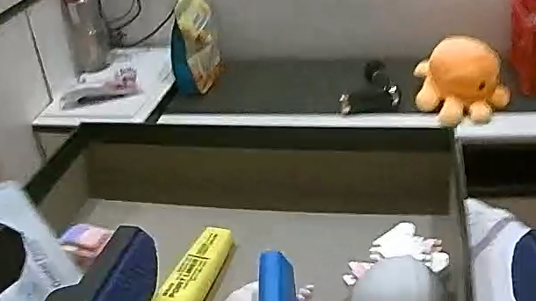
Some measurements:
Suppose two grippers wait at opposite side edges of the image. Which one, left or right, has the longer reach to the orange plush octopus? left
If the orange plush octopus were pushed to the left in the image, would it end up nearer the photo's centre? yes
